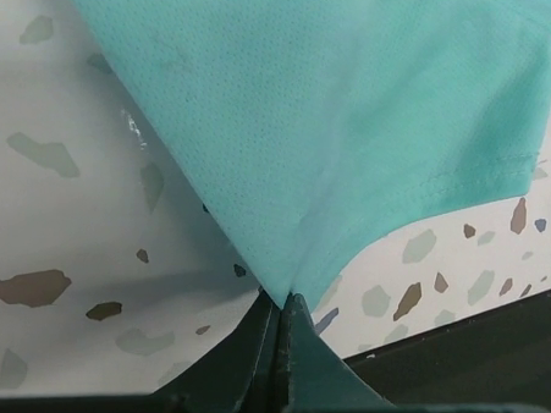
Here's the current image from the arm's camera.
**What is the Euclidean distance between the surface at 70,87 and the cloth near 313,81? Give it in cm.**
They're about 6.6 centimetres apart.

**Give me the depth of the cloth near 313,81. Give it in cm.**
The camera is 14.1 centimetres from the cloth near 313,81.

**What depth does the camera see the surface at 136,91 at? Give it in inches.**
Estimated at 4.9 inches.

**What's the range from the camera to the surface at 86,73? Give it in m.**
0.126 metres.

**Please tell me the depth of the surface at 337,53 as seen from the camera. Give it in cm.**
Somewhere near 14.2 centimetres.

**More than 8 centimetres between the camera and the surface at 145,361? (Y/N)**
Y

